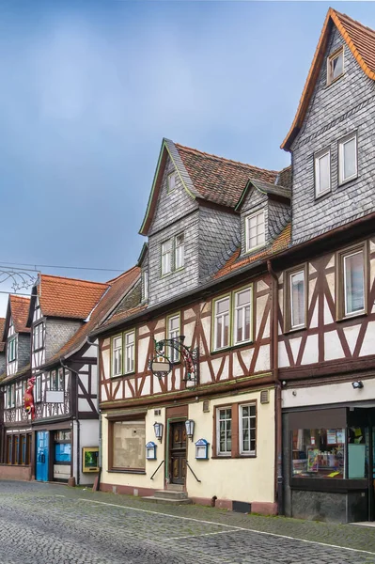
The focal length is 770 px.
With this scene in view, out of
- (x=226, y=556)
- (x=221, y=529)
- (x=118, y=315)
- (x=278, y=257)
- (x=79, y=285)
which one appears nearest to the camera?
(x=226, y=556)

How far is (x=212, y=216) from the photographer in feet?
80.1

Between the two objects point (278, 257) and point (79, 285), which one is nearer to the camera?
point (278, 257)

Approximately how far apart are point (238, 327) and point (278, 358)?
2411 millimetres

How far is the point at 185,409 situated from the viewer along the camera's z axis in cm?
2373

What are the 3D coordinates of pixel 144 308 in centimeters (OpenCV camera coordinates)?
(-154, 96, 2742)

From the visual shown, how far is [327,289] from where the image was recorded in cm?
1753

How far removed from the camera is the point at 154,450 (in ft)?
83.7

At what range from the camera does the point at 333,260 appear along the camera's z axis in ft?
57.2

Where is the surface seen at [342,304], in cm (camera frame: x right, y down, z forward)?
(343, 49, 1702)

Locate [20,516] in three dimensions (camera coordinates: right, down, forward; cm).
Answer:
(-406, 569, 1864)

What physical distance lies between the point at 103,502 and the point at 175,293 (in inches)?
270

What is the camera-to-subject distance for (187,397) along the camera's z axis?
2355 centimetres

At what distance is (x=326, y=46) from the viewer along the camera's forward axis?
19.1 meters

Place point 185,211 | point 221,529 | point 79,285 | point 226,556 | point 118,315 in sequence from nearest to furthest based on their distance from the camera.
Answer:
1. point 226,556
2. point 221,529
3. point 185,211
4. point 118,315
5. point 79,285

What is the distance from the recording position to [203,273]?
2380 cm

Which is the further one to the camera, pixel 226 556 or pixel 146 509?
pixel 146 509

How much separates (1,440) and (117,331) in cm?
2271

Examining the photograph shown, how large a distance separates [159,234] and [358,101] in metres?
10.6

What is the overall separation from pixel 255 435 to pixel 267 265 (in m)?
4.50

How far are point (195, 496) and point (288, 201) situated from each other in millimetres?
8992

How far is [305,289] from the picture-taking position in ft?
60.0

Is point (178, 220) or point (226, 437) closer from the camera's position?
point (226, 437)
